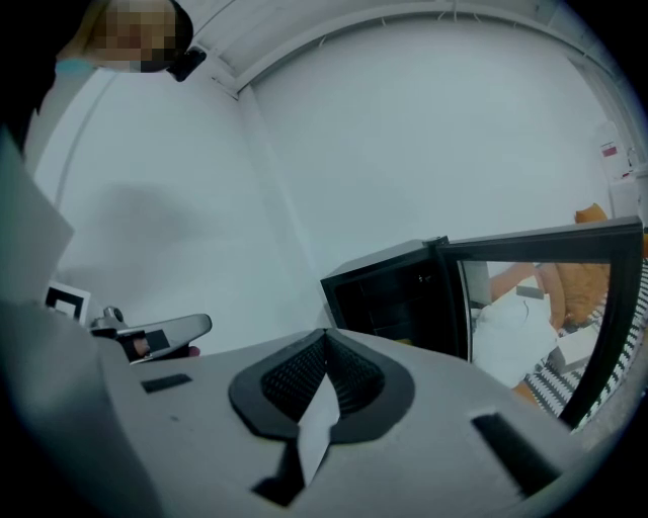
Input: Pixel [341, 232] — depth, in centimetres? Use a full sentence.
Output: Measured from the camera, pixel [341, 232] is 78.5 centimeters away.
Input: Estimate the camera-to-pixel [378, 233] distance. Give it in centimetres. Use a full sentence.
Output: The distance from the camera to pixel [378, 233] is 72.9 centimeters.
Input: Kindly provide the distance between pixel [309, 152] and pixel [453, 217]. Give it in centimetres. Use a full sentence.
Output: The straight-line distance between pixel [309, 152] and pixel [453, 217] is 85.5 centimeters.
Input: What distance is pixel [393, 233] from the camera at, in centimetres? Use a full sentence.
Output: Along the camera's viewing axis, pixel [393, 233] is 70.6 centimeters out.
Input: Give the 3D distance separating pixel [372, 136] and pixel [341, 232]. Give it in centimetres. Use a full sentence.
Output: Taking depth into account, pixel [372, 136] and pixel [341, 232] are 55.7 centimeters apart.
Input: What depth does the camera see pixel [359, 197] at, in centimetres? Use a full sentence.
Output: From the viewpoint of this photo, pixel [359, 197] is 73.7 centimeters away.
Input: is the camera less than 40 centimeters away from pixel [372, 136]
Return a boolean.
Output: false
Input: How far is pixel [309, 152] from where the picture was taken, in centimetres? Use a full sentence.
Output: The depth of pixel [309, 152] is 80.1 centimeters.
